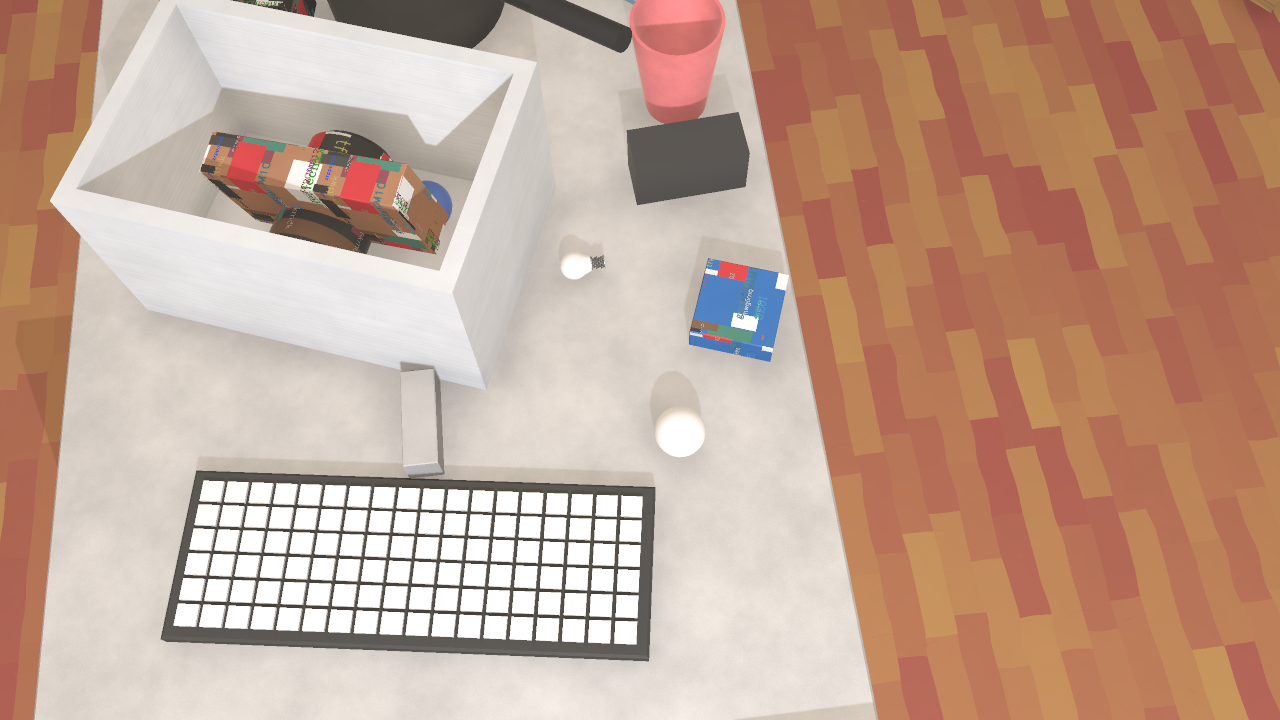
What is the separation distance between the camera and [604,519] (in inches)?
34.15

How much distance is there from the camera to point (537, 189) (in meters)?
0.95

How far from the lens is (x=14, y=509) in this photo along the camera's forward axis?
62.66 inches

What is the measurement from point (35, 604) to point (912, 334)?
1.27 m

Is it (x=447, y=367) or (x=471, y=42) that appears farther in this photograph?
(x=471, y=42)

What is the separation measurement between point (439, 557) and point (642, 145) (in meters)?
0.38

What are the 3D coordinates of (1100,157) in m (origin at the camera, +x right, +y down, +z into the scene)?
(0.724, -0.318, 1.804)

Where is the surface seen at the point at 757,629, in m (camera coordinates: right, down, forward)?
(0.087, 0.199, 0.849)

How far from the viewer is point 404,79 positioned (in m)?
0.90

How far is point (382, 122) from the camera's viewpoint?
961 millimetres

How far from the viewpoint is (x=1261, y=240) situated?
68.44 inches

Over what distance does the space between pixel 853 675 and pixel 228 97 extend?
701mm

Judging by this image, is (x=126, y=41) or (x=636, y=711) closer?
(x=636, y=711)

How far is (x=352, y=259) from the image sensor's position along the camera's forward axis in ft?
2.59

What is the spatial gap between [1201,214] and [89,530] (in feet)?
5.23

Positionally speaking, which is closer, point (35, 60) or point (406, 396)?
point (406, 396)

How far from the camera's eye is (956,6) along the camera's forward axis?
1.93 m
